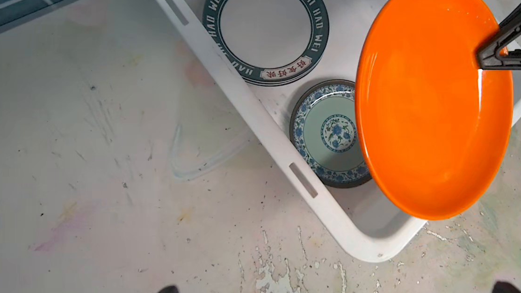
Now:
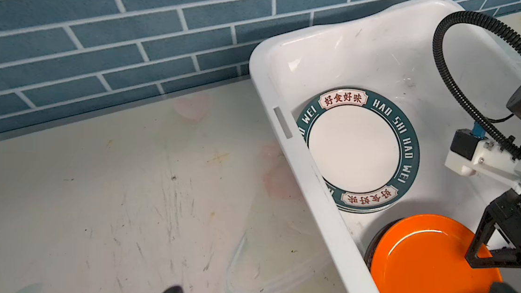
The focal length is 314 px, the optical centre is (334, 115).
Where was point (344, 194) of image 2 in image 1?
[263, 71]
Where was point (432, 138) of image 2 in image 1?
[342, 5]
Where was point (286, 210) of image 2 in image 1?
[214, 95]
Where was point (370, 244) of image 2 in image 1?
[294, 109]
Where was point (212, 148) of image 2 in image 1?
[125, 52]
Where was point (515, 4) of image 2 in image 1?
out of view
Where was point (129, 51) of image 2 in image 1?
out of view
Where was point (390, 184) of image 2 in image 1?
[305, 55]
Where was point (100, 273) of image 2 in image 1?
[49, 182]
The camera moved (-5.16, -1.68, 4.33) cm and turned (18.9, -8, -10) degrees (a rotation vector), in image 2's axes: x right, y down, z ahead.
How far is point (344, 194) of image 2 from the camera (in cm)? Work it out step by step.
Same point in image 1: (263, 71)
Lens distortion: small, but non-square pixels can throw off triangulation
Estimated depth ≈ 41.0 cm
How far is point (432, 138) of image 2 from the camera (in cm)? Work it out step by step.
Same point in image 1: (342, 5)
Lens distortion: small, but non-square pixels can throw off triangulation
Estimated depth ≈ 50.5 cm
